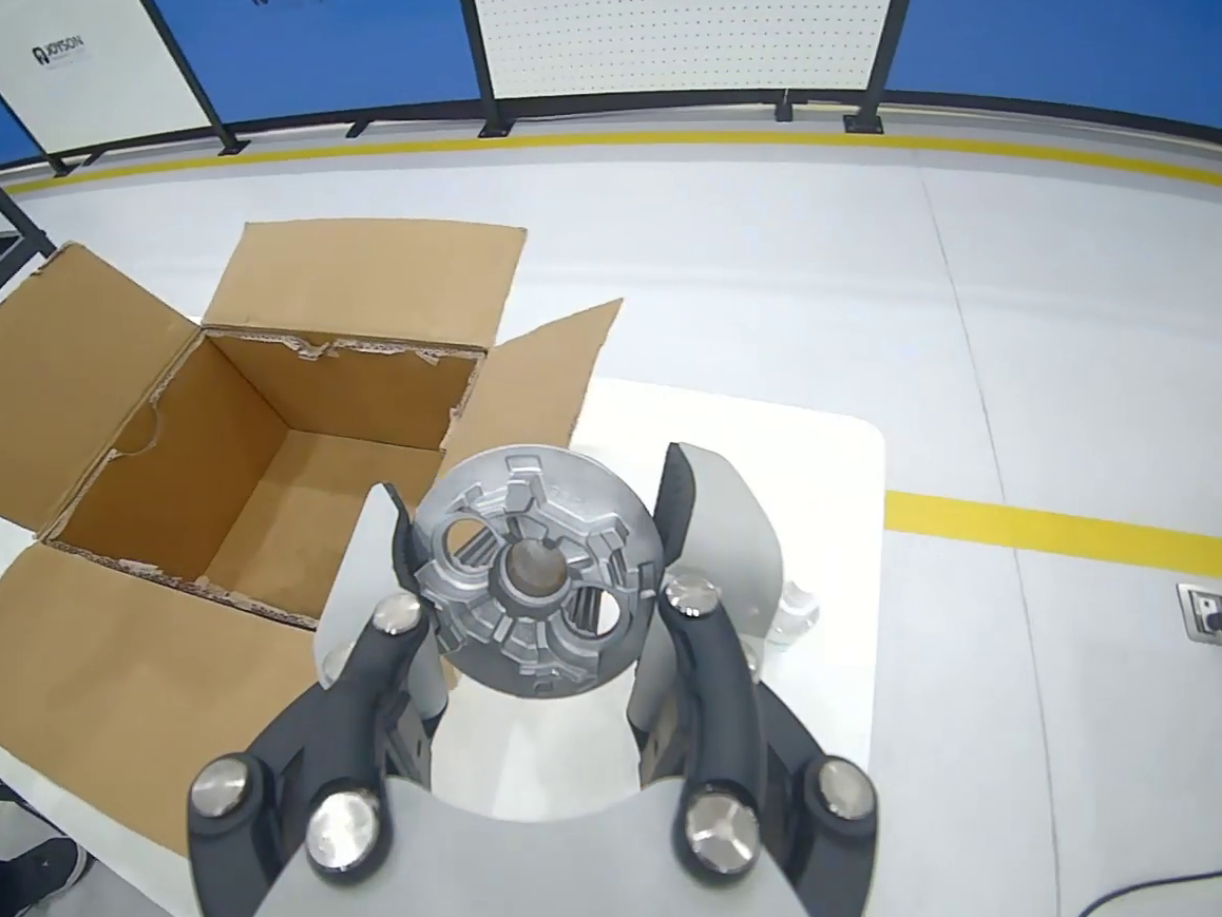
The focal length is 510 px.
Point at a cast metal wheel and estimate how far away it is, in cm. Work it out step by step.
Location: (536, 588)
Endpoints: (537, 446), (537, 696)
Size in pixels = 696 − 446 = 250 px
Physical size ≈ 5.5 cm
Depth = focal length × physical size ÷ size in pixels = 510 × 5.5 ÷ 250 = 11.2 cm
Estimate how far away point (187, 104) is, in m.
2.387
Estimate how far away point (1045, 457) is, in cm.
106.7
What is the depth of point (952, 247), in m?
1.440
